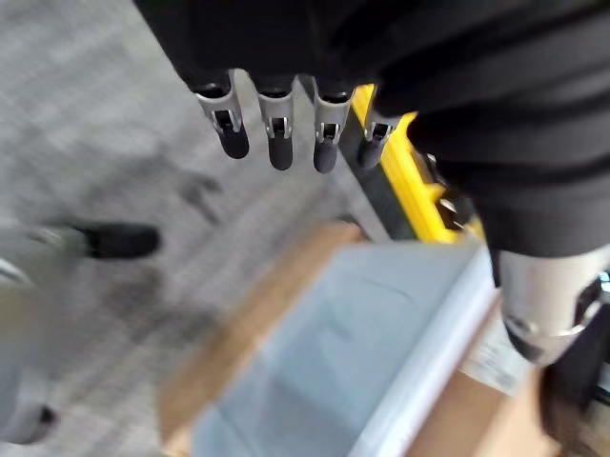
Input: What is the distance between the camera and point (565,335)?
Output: 11.3cm
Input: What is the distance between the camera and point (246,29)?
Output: 6.5cm
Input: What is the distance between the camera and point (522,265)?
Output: 9.0cm
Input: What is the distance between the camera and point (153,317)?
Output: 60.1cm
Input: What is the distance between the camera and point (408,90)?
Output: 6.1cm
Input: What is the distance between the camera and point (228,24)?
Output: 6.5cm
